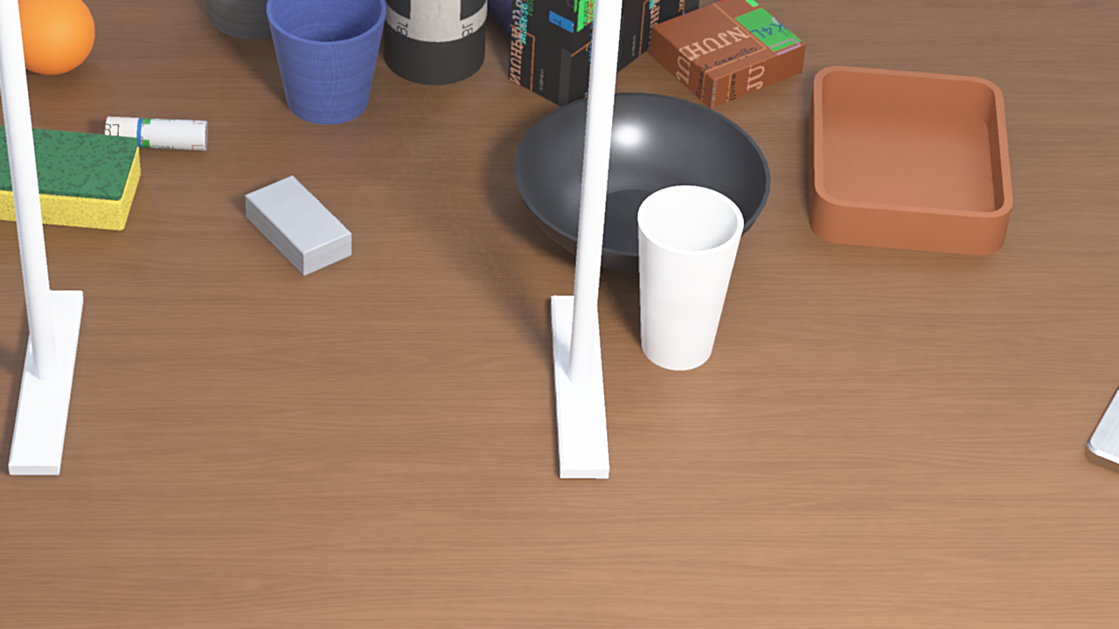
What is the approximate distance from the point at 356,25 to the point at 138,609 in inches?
20.91

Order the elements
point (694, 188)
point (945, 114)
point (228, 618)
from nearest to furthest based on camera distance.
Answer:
point (228, 618) → point (694, 188) → point (945, 114)

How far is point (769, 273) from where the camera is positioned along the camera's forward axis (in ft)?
5.875

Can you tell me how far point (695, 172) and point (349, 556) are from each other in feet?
1.391

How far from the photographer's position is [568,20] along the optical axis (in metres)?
1.859

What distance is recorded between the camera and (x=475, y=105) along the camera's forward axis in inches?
75.22

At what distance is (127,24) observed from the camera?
196.1 centimetres

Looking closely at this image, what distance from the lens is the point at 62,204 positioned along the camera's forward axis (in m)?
1.775

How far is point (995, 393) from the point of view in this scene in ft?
5.624

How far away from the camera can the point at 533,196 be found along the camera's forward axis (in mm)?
1796

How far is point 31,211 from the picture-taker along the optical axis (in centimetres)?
156.7

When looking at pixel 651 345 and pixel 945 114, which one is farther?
pixel 945 114

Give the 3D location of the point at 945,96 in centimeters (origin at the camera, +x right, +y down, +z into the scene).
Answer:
(28.3, -16.0, 191.6)

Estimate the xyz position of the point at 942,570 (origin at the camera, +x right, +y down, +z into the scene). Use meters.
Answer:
(0.234, 0.157, 1.597)

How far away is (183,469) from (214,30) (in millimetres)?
456

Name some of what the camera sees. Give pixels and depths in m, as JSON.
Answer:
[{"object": "tray", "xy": [908, 161], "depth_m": 1.883}, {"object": "cup", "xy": [684, 272], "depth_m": 1.646}]

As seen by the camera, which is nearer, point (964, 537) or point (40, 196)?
point (964, 537)

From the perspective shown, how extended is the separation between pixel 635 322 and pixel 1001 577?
308 millimetres
